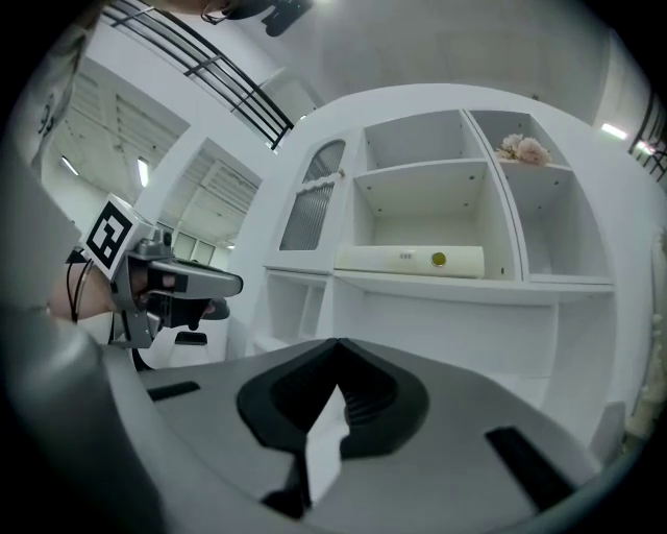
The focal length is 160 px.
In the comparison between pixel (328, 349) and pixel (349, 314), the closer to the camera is pixel (328, 349).
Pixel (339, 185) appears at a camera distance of 461 mm.
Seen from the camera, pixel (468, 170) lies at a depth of 302 mm.
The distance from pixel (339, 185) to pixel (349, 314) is 400 mm.
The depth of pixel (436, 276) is 264 mm.
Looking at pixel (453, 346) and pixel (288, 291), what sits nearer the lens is pixel (453, 346).
